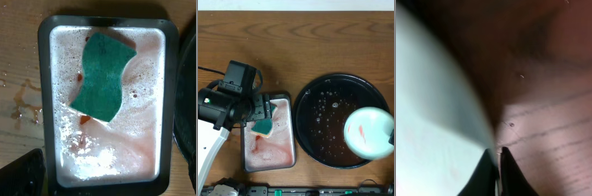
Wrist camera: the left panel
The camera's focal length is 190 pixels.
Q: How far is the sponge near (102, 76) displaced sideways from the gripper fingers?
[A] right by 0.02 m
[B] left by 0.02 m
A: B
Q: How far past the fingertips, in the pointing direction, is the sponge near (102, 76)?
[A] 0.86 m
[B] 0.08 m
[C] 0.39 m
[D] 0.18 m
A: D
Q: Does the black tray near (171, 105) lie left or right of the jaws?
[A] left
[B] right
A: B
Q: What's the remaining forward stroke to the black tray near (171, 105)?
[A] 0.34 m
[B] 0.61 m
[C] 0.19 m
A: C
